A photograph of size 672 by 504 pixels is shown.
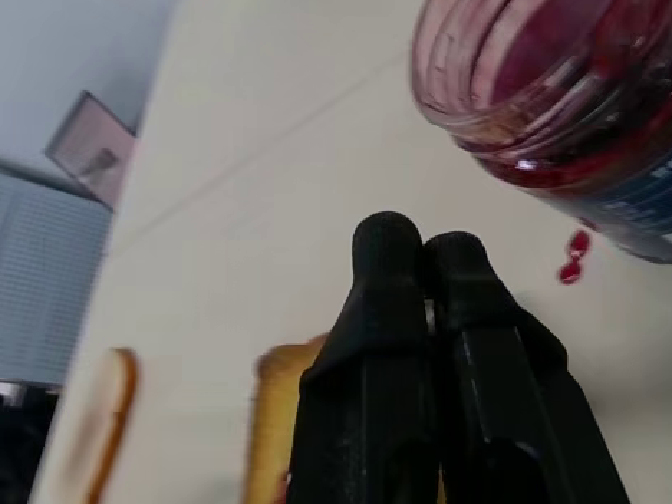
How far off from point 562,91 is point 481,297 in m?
0.040

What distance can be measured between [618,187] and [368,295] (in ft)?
0.197

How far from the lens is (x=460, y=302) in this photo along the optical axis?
73 mm

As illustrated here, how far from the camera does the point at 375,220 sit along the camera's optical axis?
10.0 centimetres

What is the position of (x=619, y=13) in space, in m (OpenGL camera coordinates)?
(0.044, 0.037, -0.083)

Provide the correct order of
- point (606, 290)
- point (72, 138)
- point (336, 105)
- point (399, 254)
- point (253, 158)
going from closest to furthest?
1. point (399, 254)
2. point (606, 290)
3. point (336, 105)
4. point (253, 158)
5. point (72, 138)

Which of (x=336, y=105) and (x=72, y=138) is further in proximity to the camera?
(x=72, y=138)

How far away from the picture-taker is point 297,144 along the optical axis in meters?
0.336

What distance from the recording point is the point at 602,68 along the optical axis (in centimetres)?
8.6

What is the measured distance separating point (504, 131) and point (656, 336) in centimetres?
7.6

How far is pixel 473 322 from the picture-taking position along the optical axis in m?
0.070

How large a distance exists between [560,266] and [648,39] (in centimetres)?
9.2

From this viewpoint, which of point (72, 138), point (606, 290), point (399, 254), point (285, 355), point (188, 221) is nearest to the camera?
point (399, 254)

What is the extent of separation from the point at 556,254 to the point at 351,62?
0.617 ft

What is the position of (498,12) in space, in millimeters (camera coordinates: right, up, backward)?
(31, 46, -105)

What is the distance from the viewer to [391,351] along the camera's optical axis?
0.210 ft

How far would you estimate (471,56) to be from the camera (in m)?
0.108

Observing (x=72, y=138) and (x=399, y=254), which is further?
(x=72, y=138)

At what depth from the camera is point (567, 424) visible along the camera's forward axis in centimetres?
6.3

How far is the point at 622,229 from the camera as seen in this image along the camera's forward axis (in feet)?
0.395

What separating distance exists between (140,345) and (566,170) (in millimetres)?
422

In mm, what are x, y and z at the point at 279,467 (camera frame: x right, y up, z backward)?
(-21, -82, -222)

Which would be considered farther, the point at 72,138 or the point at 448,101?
the point at 72,138
